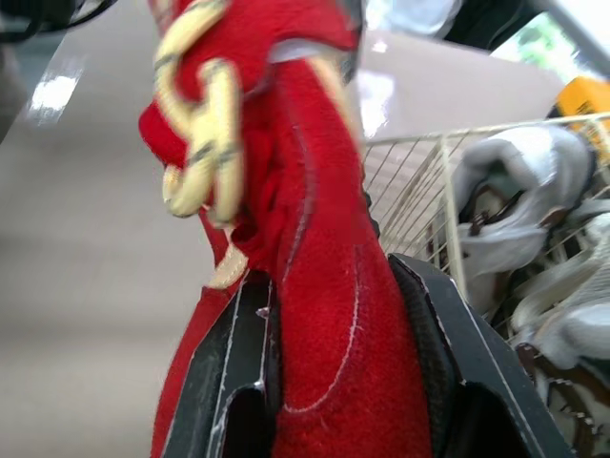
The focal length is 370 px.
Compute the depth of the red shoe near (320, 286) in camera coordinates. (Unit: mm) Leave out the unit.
71

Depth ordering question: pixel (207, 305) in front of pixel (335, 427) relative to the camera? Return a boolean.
false

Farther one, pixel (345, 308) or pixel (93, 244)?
pixel (93, 244)

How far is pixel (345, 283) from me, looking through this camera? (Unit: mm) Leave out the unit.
70

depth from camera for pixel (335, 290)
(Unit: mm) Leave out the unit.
70

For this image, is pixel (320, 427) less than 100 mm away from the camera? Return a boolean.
true

